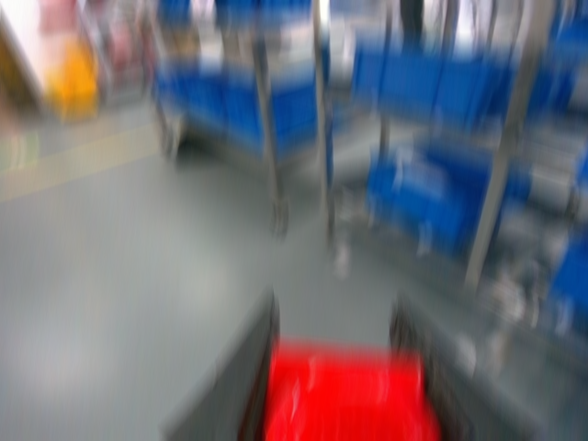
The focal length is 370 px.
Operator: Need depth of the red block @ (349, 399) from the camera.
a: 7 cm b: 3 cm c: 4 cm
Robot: a
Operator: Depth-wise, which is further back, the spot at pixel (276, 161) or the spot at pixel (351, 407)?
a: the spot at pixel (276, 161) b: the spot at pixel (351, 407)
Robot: a
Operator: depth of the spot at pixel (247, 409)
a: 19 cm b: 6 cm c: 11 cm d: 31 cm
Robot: b
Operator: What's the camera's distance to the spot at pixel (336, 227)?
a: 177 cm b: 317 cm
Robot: a
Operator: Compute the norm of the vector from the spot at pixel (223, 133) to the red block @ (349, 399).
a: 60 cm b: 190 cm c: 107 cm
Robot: b
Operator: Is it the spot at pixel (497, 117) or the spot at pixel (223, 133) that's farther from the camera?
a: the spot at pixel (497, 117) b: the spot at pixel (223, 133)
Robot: b
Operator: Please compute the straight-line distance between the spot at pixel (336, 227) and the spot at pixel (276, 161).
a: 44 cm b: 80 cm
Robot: a
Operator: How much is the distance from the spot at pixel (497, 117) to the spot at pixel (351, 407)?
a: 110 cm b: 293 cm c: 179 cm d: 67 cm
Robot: a
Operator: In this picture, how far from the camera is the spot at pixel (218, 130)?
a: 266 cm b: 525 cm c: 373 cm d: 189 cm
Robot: d
